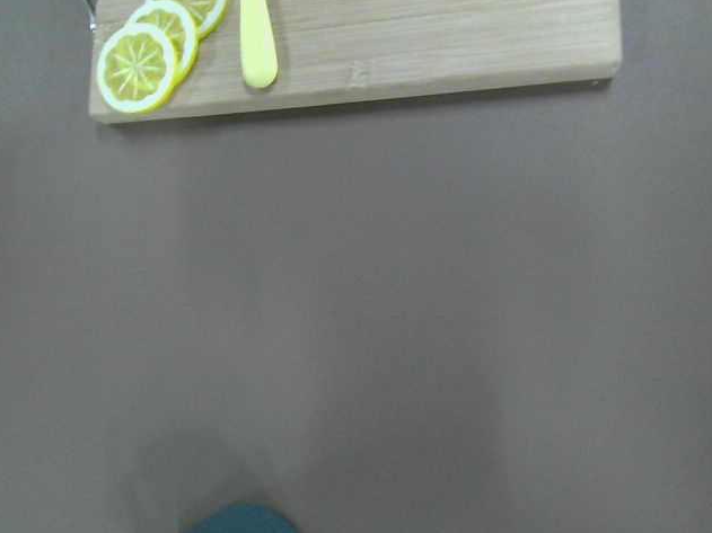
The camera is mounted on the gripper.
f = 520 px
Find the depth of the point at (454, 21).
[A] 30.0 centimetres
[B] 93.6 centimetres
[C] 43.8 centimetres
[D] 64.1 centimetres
A

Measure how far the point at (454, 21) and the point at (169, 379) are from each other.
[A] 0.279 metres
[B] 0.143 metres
A

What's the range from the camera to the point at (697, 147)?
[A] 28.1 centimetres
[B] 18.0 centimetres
A

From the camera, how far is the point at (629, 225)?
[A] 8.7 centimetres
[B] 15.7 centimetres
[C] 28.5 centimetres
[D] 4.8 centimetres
C

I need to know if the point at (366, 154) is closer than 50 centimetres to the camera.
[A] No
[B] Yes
B

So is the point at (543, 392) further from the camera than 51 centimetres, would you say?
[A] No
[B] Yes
A

